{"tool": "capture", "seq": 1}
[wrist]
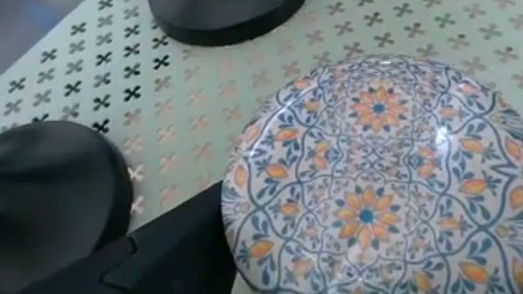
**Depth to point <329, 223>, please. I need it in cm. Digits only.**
7.9

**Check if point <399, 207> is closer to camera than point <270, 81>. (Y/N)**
Y

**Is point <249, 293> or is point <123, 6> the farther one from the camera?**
point <123, 6>

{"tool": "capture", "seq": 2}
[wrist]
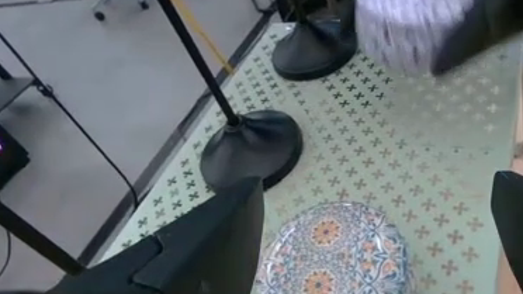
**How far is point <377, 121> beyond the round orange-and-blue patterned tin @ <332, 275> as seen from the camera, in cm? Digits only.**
10.4

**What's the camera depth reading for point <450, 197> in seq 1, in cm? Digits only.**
7.6

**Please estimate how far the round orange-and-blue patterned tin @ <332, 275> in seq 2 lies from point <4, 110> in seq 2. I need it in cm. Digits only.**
305.7

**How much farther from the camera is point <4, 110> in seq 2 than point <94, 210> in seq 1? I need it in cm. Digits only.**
270.3

